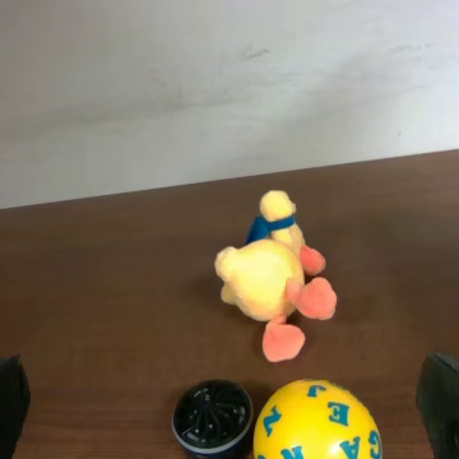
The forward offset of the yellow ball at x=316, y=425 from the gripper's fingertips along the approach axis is 7.3 cm.
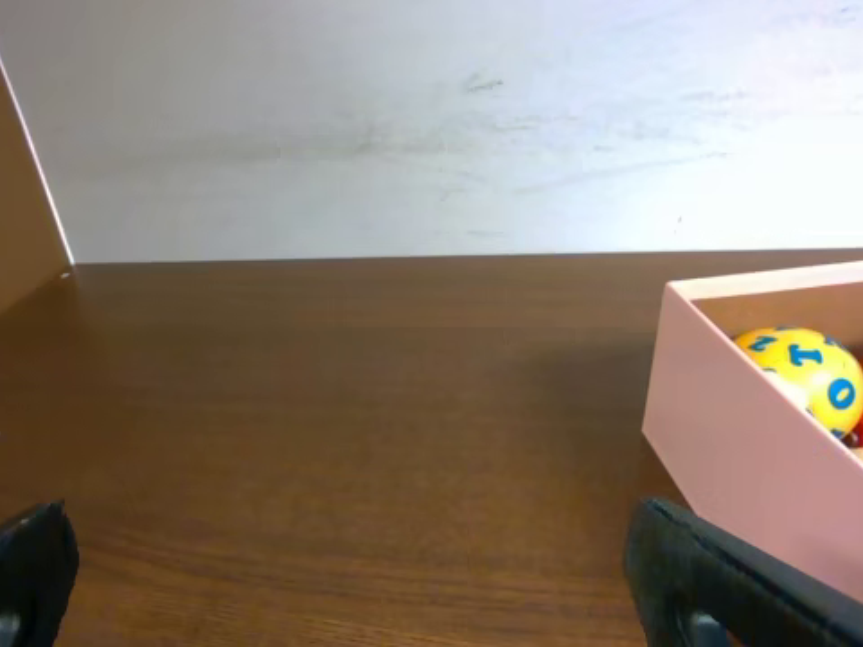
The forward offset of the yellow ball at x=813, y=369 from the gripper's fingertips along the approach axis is 16.6 cm.
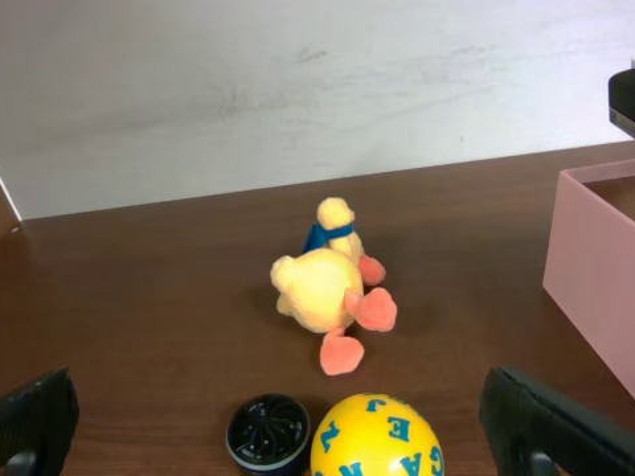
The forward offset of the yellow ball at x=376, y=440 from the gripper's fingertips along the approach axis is 7.3 cm.
